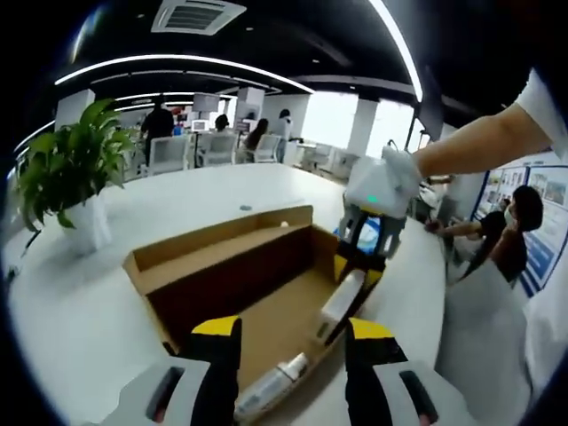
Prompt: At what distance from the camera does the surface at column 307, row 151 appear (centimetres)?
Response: About 478.1 centimetres.

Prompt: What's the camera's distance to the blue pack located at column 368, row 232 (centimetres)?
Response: About 46.7 centimetres.

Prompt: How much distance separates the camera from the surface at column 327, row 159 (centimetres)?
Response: About 474.1 centimetres.

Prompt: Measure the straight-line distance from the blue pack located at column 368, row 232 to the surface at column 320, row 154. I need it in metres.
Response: About 4.788 metres.

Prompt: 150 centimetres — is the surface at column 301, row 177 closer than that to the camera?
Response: Yep.

